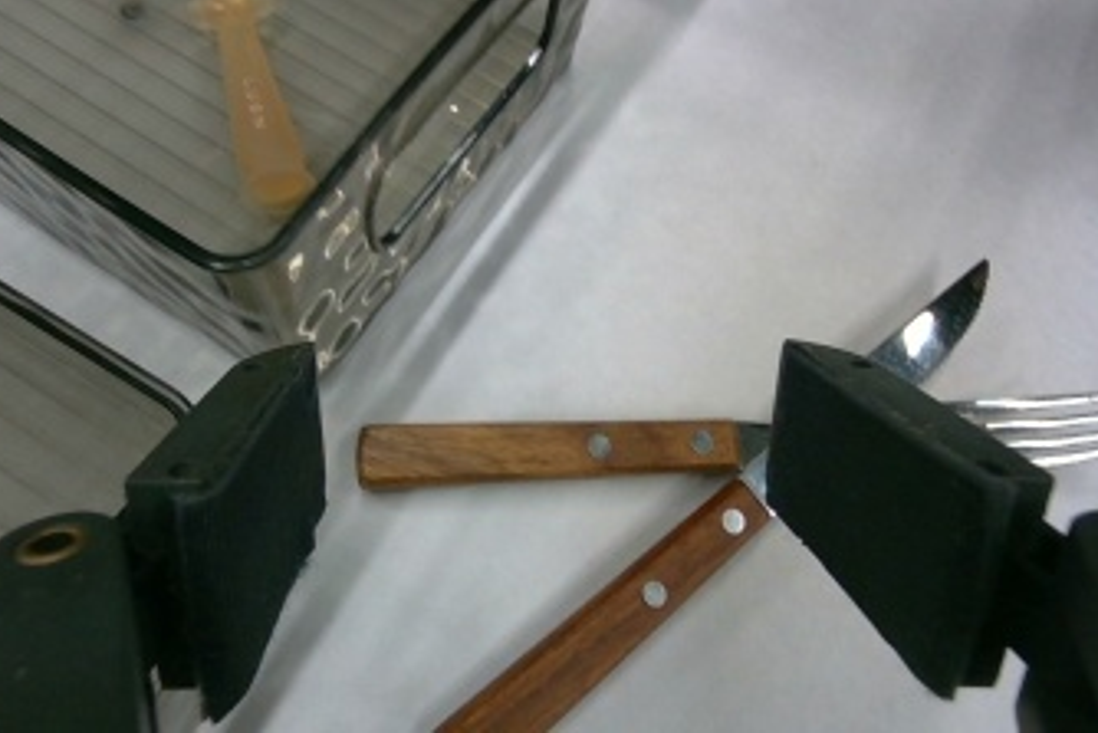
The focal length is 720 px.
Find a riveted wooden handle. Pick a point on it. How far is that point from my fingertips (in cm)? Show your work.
Where the fingertips would meet: at (550, 386), depth ≈ 11.4 cm
Riveted wooden handle: at (573, 659), depth ≈ 16.4 cm
Forward = object depth - fingertip depth = 16.4 - 11.4 = 5.0 cm
Right of the fingertips ≈ 1.0 cm
Down from the fingertips ≈ 6.6 cm
Distance = √(forward² + right² + down²) = √(5.0² + 1.0² + 6.6²) = 8.3 cm
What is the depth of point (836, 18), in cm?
26.6
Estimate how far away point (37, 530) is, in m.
0.065
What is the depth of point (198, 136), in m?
0.219
